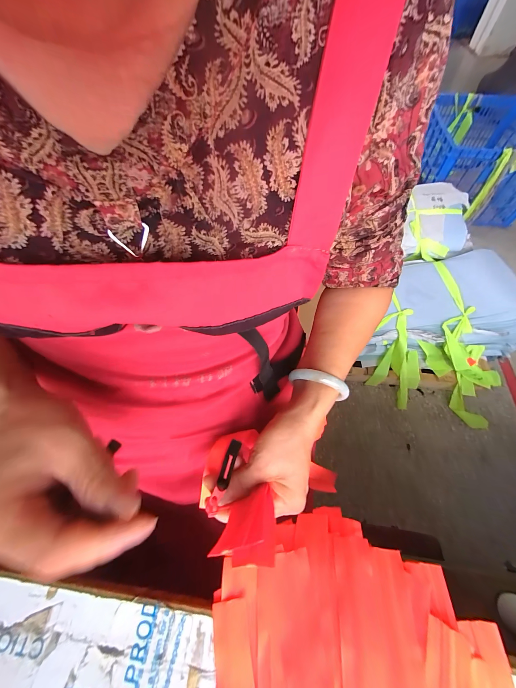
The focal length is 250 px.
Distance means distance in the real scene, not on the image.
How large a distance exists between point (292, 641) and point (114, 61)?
15.98 inches

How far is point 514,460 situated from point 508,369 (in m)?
0.409

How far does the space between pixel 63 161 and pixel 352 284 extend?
0.942ft

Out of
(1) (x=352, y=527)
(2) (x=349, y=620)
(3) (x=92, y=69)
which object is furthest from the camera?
(1) (x=352, y=527)

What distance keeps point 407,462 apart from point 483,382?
452mm

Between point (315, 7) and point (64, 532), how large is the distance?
0.291 meters

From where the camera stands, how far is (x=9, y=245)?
0.469 ft

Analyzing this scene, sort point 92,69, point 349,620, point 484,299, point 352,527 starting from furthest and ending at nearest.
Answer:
point 484,299 → point 352,527 → point 349,620 → point 92,69

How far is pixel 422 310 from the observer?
1.020 metres

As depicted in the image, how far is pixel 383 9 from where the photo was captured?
12.3 centimetres

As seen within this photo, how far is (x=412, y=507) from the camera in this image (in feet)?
2.859

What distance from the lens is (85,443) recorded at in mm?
154

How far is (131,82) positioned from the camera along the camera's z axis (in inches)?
5.04

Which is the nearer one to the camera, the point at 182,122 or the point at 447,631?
the point at 182,122

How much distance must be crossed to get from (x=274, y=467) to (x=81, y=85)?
0.281 m

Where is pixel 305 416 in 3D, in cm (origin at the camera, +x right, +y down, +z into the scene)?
(4.7, 7.2, 24.2)

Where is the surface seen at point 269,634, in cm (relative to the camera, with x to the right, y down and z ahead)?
(1.0, 24.6, 20.9)

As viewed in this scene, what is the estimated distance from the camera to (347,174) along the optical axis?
15.7 centimetres

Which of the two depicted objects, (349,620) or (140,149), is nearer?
(140,149)

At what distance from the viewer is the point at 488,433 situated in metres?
1.017

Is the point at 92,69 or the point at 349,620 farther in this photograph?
the point at 349,620

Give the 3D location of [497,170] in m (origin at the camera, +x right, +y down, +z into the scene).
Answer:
(1.277, -0.928, 1.315)

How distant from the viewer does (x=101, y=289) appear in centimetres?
14.4
